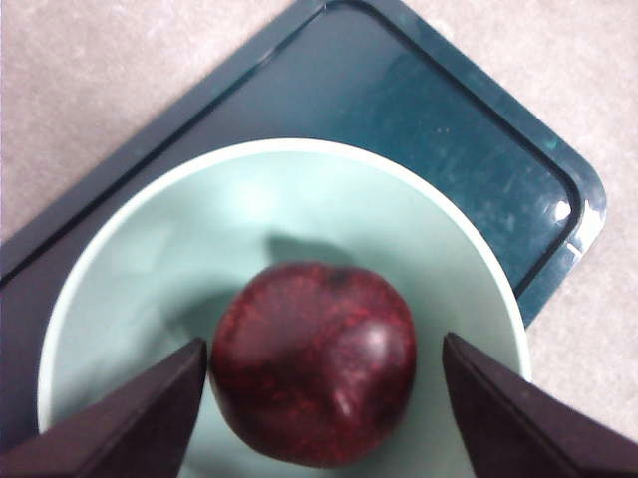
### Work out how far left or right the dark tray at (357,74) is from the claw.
1.3 cm to the right.

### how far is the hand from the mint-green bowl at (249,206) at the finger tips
Approx. 5.4 cm.

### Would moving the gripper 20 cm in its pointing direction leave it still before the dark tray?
Nope.

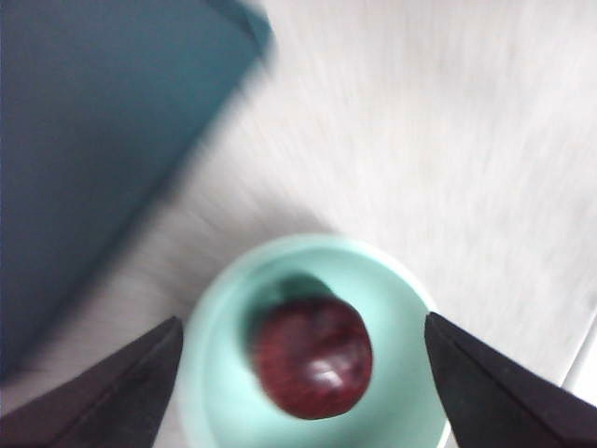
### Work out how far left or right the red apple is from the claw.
0.2 cm to the right.

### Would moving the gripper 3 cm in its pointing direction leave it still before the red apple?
Yep.

